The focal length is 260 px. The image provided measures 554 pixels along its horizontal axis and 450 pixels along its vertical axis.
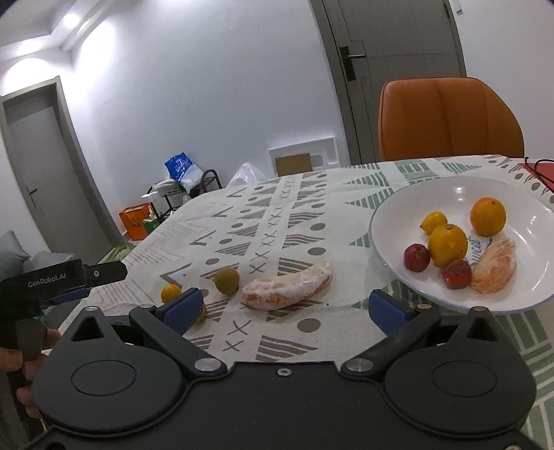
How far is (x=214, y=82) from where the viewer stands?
1.561 meters

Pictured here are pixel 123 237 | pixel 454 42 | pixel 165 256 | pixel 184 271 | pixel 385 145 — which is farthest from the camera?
pixel 123 237

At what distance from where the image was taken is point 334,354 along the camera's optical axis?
16.8 centimetres

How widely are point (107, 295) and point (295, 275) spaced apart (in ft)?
0.934

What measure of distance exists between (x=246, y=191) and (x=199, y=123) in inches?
60.53

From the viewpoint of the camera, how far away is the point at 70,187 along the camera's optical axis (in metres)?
1.925

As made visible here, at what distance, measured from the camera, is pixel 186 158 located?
1.896 meters

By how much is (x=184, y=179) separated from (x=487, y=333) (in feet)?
6.438

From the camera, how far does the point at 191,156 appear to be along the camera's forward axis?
1919 millimetres

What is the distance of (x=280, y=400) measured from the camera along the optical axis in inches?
1.79

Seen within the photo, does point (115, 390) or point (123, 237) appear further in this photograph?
point (123, 237)

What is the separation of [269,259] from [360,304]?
0.116 meters

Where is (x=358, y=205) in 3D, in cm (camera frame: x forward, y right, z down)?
(33.3, 9.8, -3.1)

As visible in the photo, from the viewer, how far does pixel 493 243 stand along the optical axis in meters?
0.180

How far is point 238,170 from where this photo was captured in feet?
5.643

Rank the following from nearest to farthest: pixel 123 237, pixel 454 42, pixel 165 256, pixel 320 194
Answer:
pixel 165 256 → pixel 320 194 → pixel 454 42 → pixel 123 237

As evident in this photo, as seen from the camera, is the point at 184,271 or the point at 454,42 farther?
the point at 454,42

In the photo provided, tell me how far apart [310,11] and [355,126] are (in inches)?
32.70

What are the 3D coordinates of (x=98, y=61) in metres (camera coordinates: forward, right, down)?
(1.547, -1.743, -1.566)

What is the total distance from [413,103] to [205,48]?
1.545 meters

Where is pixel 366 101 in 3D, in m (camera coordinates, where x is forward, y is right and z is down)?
(1.422, 0.510, -0.795)

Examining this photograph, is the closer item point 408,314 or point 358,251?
point 408,314

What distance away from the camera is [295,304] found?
0.734ft
